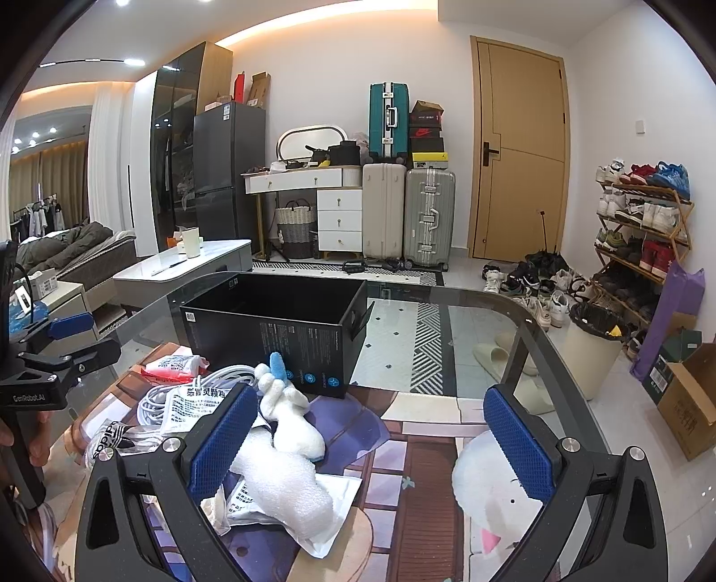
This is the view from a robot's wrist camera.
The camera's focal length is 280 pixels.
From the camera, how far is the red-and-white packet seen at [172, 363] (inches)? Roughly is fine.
8

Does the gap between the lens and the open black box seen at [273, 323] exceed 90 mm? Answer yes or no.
Yes.

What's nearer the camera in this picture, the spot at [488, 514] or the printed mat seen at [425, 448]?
spot at [488, 514]

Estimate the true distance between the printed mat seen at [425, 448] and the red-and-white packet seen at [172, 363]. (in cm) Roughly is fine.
23

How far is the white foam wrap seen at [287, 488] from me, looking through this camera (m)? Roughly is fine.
0.12

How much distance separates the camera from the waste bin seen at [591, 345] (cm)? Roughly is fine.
65

